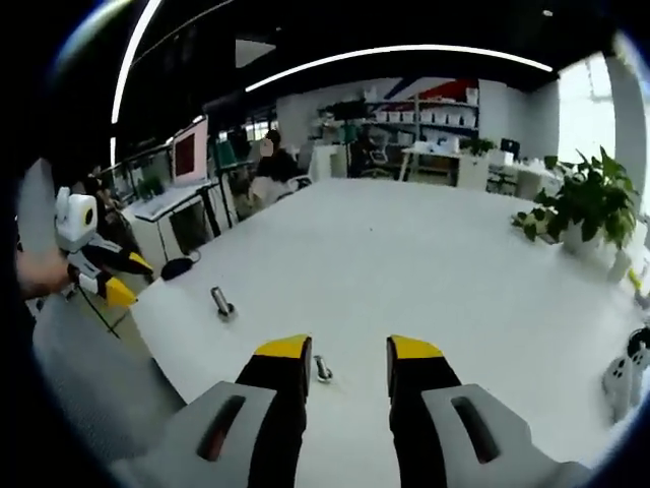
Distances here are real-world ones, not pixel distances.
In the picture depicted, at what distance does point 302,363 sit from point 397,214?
0.679 metres

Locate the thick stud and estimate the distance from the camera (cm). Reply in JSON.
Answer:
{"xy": [222, 303], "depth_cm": 32.8}

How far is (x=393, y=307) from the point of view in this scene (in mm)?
351

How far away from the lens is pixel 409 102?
4456mm

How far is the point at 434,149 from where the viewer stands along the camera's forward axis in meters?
2.731

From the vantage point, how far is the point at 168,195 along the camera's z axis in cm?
68.2

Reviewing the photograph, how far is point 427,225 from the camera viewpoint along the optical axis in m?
0.616

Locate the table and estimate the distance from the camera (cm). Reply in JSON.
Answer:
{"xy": [427, 264], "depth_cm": 44.6}

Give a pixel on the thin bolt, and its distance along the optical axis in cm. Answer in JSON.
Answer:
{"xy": [321, 369], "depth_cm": 23.0}

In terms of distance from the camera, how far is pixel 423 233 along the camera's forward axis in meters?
0.575

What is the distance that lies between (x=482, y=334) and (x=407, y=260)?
24.3cm

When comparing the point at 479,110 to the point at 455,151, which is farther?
the point at 479,110

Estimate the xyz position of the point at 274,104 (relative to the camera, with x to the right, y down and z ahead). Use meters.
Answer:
(-2.020, -4.279, 5.453)

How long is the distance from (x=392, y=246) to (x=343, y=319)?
0.839ft

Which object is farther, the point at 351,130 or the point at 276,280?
the point at 351,130

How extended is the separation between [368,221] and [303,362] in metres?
0.617

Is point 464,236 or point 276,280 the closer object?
point 276,280

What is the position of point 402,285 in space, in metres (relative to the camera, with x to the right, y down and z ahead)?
(0.122, 0.083, 0.400)

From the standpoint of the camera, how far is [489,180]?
11.191 ft

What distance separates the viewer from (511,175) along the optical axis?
3.052 m

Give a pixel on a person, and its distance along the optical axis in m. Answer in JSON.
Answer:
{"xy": [272, 163], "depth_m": 2.382}
